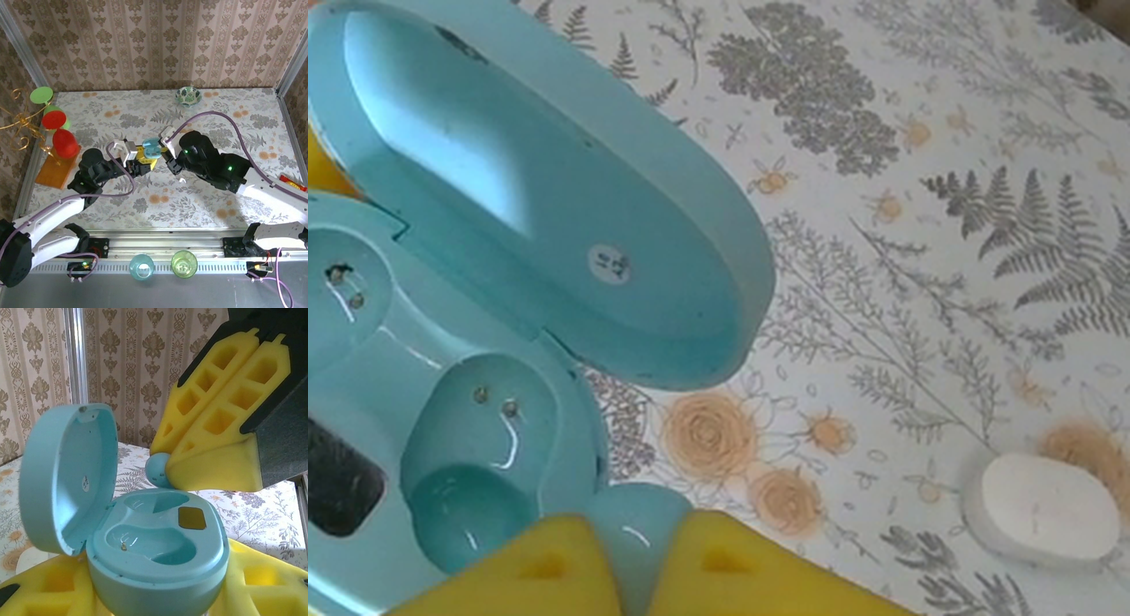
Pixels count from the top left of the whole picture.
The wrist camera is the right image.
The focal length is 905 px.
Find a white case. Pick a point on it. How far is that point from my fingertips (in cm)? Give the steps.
Where the fingertips would meet: pixel (631, 569), depth ≈ 9.3 cm
White case: pixel (1041, 504), depth ≈ 36.5 cm
Forward = object depth - fingertip depth = 36.5 - 9.3 = 27.2 cm
Right of the fingertips ≈ 17.1 cm
Down from the fingertips ≈ 7.8 cm
Straight-line distance = sqrt(forward^2 + right^2 + down^2) = sqrt(27.2^2 + 17.1^2 + 7.8^2) = 33.1 cm
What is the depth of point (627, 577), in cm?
7.8
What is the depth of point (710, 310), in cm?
9.8
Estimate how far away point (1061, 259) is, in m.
0.469
